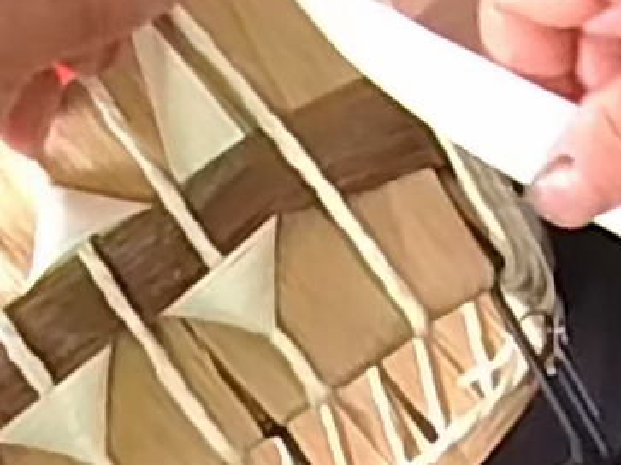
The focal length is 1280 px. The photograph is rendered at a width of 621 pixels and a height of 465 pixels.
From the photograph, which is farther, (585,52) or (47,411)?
(47,411)

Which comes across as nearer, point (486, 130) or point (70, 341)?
point (486, 130)

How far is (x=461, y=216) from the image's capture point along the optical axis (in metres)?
0.299

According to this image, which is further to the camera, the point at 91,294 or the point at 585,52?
the point at 91,294

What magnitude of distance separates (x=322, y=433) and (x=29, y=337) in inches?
8.43

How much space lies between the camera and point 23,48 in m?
0.244

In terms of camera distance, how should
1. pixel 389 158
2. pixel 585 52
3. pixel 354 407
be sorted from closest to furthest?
1. pixel 585 52
2. pixel 389 158
3. pixel 354 407

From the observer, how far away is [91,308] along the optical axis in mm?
306

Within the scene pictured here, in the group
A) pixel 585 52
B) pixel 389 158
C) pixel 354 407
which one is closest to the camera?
pixel 585 52

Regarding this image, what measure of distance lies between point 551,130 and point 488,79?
0.017 meters

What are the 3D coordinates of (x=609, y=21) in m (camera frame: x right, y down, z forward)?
(0.063, -0.044, 0.267)

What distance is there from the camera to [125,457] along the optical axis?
0.305 metres

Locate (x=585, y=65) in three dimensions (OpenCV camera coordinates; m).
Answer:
(0.059, -0.036, 0.272)

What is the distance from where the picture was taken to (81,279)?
30.7 centimetres

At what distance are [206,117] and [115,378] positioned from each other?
66 mm

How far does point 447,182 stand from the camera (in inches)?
11.88

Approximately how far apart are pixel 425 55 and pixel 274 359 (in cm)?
7.9

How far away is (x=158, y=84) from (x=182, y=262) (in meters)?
0.042

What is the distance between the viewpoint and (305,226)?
300 mm

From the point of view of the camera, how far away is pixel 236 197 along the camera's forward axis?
30.1cm

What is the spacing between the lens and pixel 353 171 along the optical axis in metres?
0.297

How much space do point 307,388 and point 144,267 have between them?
4.9 cm

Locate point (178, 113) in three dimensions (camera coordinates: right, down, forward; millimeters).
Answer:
(-31, -28, 305)
